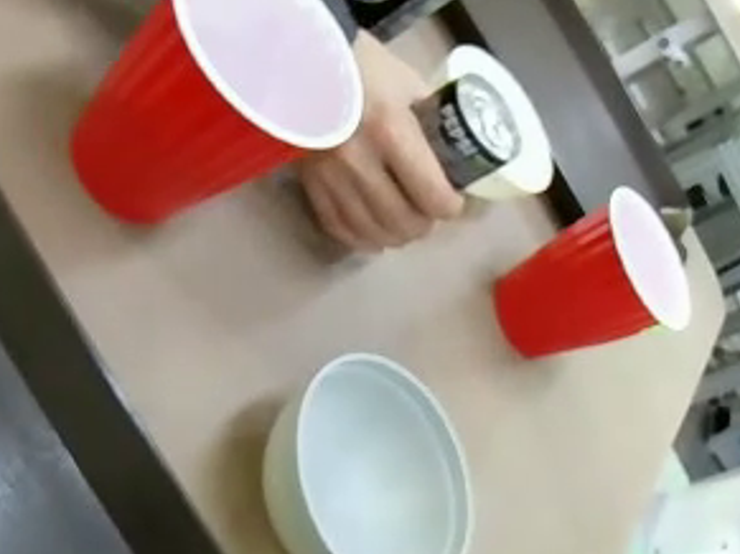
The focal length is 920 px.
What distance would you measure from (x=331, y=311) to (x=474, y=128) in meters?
0.122

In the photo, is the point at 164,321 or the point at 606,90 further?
the point at 606,90

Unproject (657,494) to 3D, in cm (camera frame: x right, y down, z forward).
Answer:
(32.3, 23.7, 97.5)

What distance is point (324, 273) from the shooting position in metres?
0.492

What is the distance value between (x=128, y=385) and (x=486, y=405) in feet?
0.863

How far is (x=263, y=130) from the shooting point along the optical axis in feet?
1.088

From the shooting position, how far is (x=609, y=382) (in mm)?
711

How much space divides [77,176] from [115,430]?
12.5cm

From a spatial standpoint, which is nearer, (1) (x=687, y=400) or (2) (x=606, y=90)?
(1) (x=687, y=400)

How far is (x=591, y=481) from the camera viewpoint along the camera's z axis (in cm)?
62.8

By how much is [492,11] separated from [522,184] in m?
0.289

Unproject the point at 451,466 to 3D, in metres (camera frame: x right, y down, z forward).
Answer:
(0.040, 0.090, 0.436)

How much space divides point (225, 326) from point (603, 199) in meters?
0.524

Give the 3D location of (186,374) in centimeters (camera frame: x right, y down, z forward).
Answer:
(-7.9, 4.2, 39.2)

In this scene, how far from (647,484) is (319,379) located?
16.11 inches

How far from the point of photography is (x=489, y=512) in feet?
1.705

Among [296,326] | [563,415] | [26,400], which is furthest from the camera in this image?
[563,415]

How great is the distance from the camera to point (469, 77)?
1.506 ft

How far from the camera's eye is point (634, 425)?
2.349 feet

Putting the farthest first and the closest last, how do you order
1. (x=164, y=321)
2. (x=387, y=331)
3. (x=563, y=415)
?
(x=563, y=415) → (x=387, y=331) → (x=164, y=321)

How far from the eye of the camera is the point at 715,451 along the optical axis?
96.04 inches

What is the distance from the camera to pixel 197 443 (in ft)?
1.245
